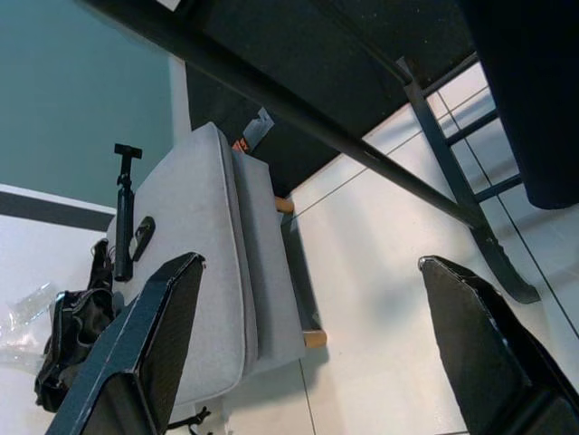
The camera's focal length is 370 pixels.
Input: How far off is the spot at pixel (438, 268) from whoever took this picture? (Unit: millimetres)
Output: Estimated at 105 millimetres.
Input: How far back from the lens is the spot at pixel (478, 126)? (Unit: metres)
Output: Approximately 0.651 metres.
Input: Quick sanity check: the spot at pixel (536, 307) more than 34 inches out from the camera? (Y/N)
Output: N
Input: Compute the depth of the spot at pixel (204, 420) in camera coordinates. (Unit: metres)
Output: Estimated at 1.062 metres.
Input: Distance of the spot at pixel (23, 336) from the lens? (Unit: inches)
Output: It's 35.2 inches away.
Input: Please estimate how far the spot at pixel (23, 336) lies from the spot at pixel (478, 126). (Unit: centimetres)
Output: About 110.5 centimetres.
